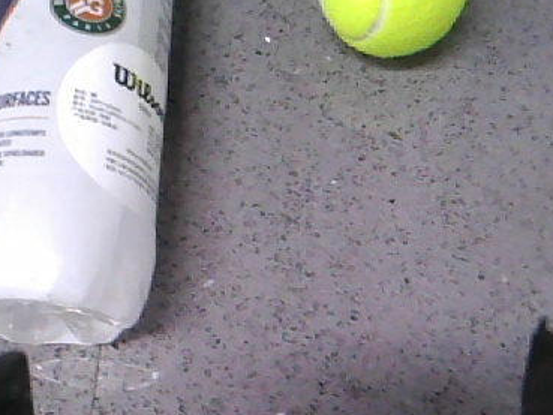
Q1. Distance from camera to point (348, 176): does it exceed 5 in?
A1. yes

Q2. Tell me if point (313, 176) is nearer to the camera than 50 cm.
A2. yes

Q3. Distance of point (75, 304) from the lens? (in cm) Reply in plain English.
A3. The distance between the lens and point (75, 304) is 24.3 cm.

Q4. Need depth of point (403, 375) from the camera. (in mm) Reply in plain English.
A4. In camera coordinates, point (403, 375) has a depth of 287 mm.

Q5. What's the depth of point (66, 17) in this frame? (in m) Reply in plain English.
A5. Point (66, 17) has a depth from the camera of 0.279 m.

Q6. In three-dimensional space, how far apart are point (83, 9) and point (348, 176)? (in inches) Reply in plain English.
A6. The real-world distance between point (83, 9) and point (348, 176) is approximately 5.1 in.

